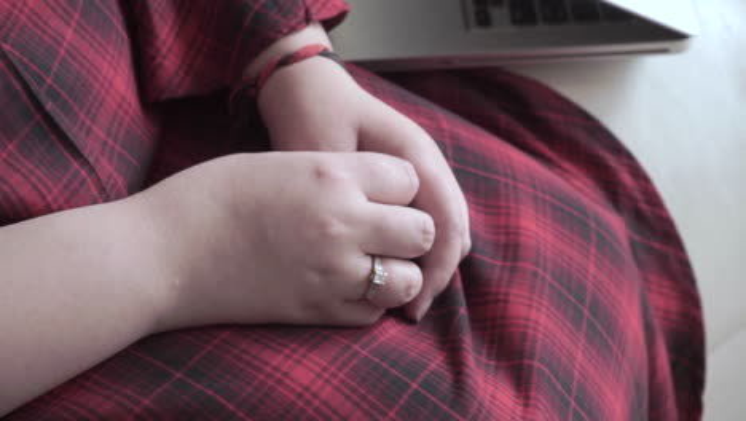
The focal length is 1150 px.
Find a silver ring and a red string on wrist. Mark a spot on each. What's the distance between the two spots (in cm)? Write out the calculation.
Silver ring: pixel (376, 276), depth ≈ 55.2 cm
Red string on wrist: pixel (284, 62), depth ≈ 62.2 cm
Gap in the image plane ≈ 12.2 cm
Depth gap = 62.2 - 55.2 = 7.0 cm
Distance = √(gap in the image plane² + depth gap²) = √(12.2² + 7.0²) = 14.1 cm
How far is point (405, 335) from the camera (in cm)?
55.5
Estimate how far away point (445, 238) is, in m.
0.571
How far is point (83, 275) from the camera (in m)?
0.512
